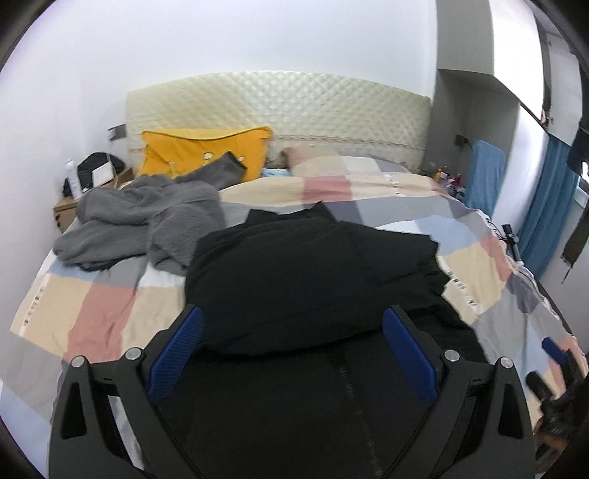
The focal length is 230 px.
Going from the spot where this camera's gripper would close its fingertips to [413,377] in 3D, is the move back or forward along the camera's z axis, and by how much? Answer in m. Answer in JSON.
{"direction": "back", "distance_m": 0.059}

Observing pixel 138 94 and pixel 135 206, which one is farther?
pixel 138 94

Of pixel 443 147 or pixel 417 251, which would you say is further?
pixel 443 147

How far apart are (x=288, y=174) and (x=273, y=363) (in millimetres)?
844

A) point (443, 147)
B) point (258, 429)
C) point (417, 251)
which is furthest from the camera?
point (443, 147)

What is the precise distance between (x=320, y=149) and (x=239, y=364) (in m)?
0.998

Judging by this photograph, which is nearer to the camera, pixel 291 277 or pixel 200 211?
pixel 291 277

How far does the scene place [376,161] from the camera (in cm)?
96.7

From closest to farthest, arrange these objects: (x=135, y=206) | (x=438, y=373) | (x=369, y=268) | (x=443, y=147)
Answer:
(x=438, y=373)
(x=369, y=268)
(x=135, y=206)
(x=443, y=147)

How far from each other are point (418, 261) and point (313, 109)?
3.173 feet

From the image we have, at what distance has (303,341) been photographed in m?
0.267

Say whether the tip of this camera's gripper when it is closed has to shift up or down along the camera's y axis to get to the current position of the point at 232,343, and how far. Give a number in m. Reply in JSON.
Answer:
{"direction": "down", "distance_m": 0.090}

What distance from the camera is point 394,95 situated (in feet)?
3.116

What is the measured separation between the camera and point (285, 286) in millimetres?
270

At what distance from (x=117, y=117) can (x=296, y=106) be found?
105.2cm

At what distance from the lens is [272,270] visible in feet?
0.910

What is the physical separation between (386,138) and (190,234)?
112.4 cm

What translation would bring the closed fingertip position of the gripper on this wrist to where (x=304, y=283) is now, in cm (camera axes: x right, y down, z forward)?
(1.5, 1.5, 14.2)

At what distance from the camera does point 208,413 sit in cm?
20.6

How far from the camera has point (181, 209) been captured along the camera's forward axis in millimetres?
506

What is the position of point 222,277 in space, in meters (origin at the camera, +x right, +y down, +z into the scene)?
(-0.090, 0.044, 0.282)

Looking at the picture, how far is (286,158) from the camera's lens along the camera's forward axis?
1.053 meters

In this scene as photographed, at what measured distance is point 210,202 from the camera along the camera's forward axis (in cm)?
57.4

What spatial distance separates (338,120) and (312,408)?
3.830 ft

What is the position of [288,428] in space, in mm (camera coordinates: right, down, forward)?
(-4, 202, 186)

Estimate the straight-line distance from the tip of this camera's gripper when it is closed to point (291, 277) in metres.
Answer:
0.144

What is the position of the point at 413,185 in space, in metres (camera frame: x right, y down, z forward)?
(0.522, -0.247, 0.852)
